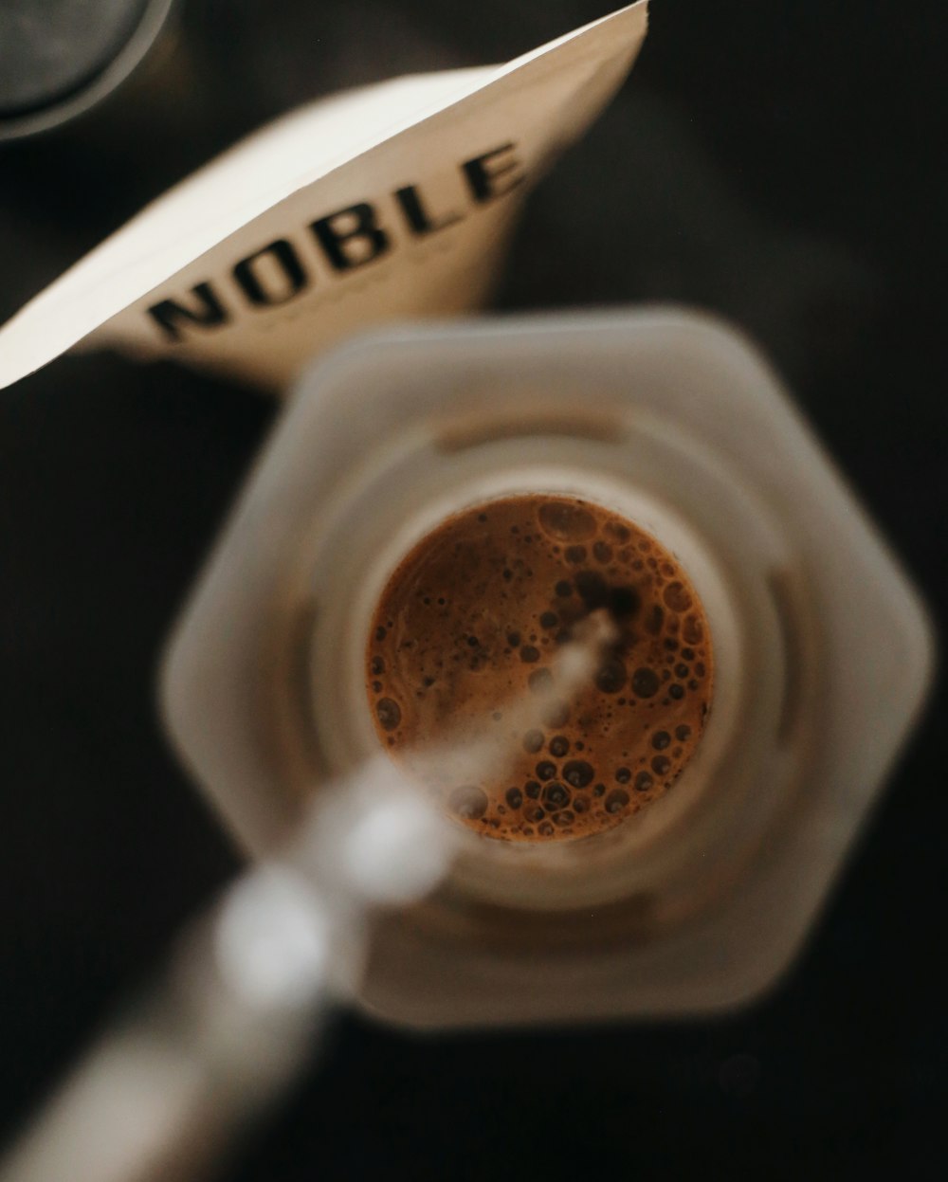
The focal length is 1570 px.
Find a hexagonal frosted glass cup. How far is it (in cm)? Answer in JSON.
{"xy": [755, 592], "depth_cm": 21.5}
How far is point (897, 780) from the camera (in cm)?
22.4
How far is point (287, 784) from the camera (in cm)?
20.8
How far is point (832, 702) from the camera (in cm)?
20.8
